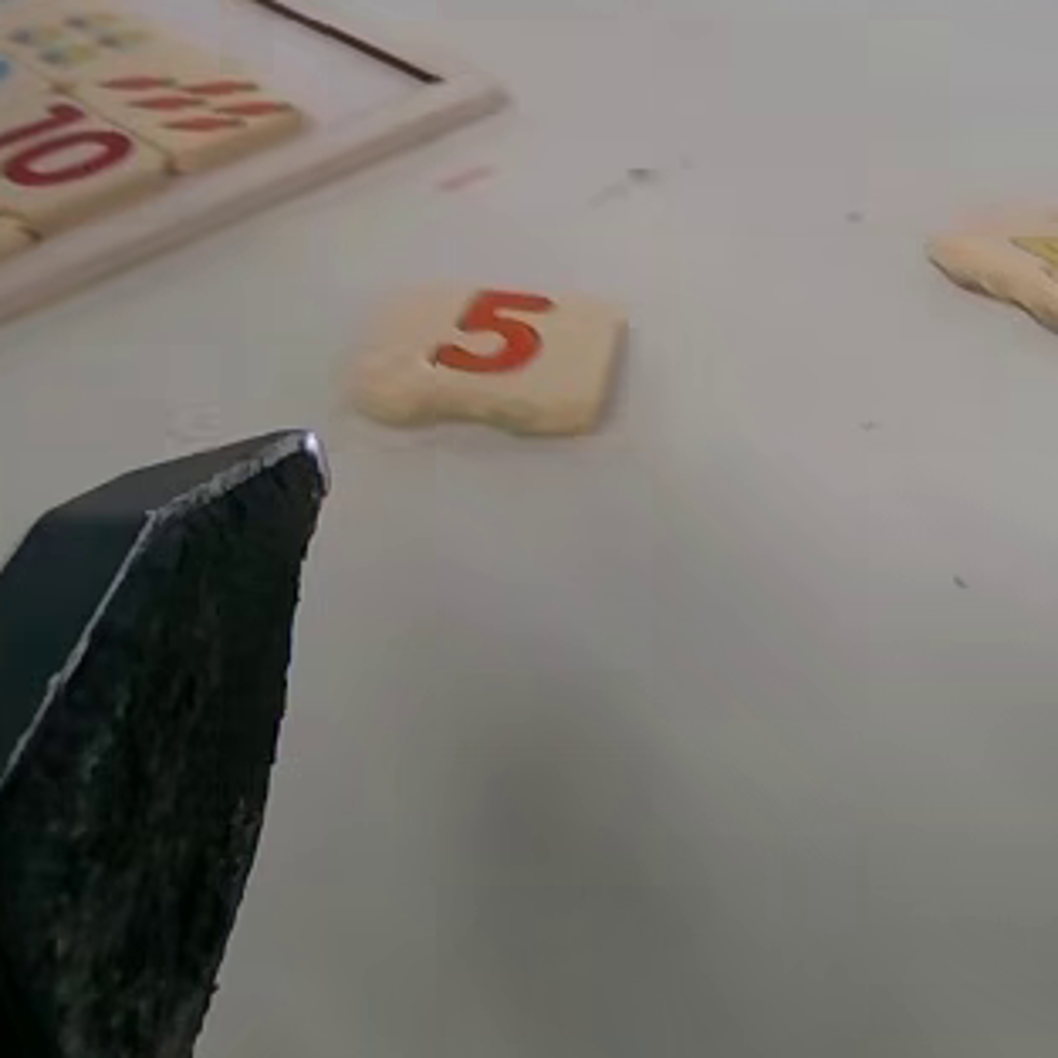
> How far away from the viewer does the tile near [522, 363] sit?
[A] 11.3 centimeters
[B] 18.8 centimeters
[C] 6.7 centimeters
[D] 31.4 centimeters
B
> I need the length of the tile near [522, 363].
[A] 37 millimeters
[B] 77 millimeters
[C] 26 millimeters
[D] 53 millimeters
A
